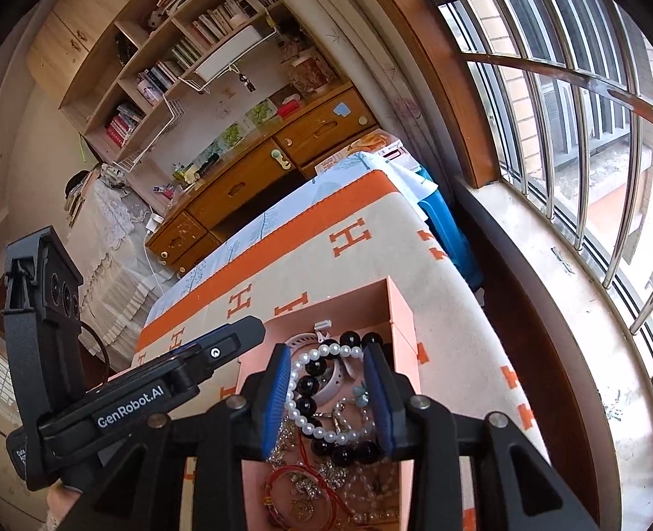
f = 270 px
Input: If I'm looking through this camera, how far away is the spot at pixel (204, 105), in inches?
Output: 46.4 inches
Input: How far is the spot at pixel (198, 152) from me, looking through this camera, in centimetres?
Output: 135.7 centimetres
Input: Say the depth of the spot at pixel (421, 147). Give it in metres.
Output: 0.884 metres
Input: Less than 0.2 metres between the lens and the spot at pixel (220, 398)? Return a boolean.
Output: false
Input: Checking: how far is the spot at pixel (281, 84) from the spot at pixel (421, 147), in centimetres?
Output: 80.9 centimetres
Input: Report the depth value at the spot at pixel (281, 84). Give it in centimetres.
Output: 114.8 centimetres
